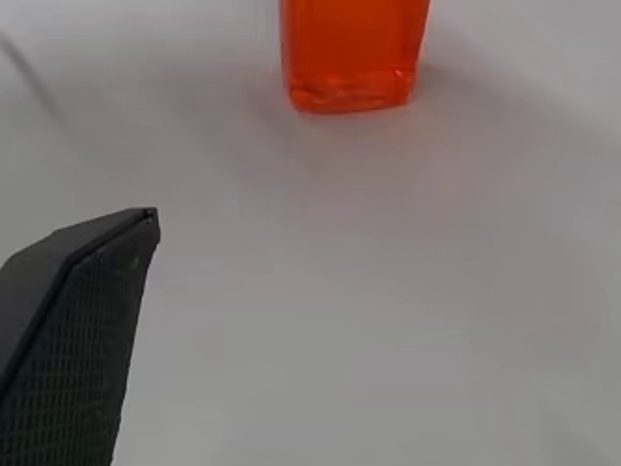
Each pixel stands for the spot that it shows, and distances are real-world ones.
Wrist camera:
Straight-line distance, point (435, 95) to point (10, 263): 0.25 metres.
The z-distance from the camera to point (538, 448) is 0.19 metres.
The camera sees point (293, 138) at a depth of 0.29 metres.
Point (10, 263) and point (435, 95) differ in depth, and the closer of them is point (10, 263).
The distance from the camera to point (455, 53) is 0.32 metres.
The distance from the camera to point (38, 446) is 0.07 metres.
The Euclidean distance from point (455, 53) to point (293, 138) measures 0.09 metres.
